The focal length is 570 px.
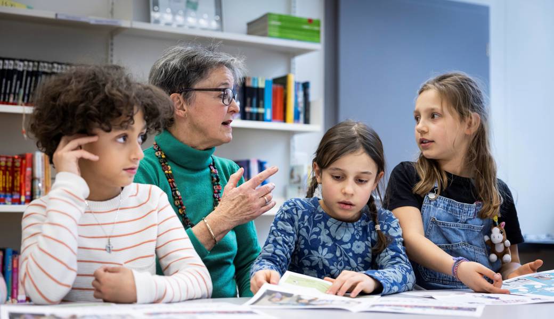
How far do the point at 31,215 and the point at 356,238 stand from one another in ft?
2.72

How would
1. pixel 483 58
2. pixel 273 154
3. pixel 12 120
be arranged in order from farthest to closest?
1. pixel 483 58
2. pixel 273 154
3. pixel 12 120

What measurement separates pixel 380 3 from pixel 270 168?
2758 millimetres

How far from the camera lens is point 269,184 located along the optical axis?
1644 millimetres

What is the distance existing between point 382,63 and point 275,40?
0.95 meters

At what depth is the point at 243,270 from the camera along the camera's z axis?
6.06 feet

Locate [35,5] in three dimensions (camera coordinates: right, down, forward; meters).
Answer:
(-1.32, -0.84, 3.11)

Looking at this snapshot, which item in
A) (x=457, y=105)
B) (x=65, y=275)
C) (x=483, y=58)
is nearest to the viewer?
(x=65, y=275)

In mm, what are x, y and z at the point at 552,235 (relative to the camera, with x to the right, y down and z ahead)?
(2049, 569, 4238)

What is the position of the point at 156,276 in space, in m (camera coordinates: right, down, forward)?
(-0.24, 0.24, 1.15)

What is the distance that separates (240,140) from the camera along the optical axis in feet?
11.8

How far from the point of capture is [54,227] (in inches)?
42.2

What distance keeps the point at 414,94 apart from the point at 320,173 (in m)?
2.63

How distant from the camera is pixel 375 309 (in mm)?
1131

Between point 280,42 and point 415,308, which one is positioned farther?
point 280,42

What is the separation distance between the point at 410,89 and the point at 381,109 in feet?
0.98

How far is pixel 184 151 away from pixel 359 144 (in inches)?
21.4

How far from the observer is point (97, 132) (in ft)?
3.89

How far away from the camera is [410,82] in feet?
13.4

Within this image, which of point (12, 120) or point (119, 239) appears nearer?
point (119, 239)

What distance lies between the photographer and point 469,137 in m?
1.92

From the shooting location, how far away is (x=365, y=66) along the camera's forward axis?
3.94 m

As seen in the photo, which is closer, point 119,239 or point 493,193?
point 119,239
